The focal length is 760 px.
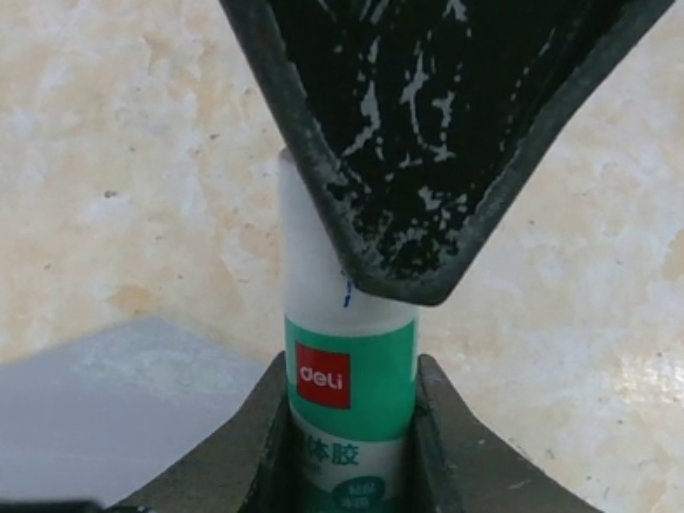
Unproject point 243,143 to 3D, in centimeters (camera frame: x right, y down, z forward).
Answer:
(-4.7, -5.4, 36.4)

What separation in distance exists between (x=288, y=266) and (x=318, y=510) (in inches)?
1.53

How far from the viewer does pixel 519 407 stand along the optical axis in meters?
0.293

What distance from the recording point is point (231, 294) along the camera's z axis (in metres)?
0.331

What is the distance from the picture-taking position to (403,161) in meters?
0.077

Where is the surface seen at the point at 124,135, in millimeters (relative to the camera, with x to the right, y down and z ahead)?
(-107, -60, 376)

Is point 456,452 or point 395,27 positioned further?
point 456,452

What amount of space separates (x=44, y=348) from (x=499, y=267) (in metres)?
0.202

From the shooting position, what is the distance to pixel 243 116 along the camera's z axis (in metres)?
0.371

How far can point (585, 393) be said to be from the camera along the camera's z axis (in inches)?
11.48

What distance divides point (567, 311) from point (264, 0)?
0.264m

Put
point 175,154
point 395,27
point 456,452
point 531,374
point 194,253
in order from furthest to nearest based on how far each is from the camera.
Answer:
1. point 175,154
2. point 194,253
3. point 531,374
4. point 456,452
5. point 395,27

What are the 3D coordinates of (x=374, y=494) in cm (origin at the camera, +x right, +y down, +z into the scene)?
(0.5, 3.6, 11.2)

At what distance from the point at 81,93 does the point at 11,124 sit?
39 mm

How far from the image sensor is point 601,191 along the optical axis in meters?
0.327

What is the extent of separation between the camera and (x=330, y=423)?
107mm

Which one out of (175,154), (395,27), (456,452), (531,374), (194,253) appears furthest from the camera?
(175,154)

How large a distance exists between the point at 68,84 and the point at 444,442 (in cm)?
35.2

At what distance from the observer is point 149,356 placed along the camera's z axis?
0.305 metres

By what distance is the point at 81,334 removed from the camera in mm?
334

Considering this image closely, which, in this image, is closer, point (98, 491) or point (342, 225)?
point (342, 225)
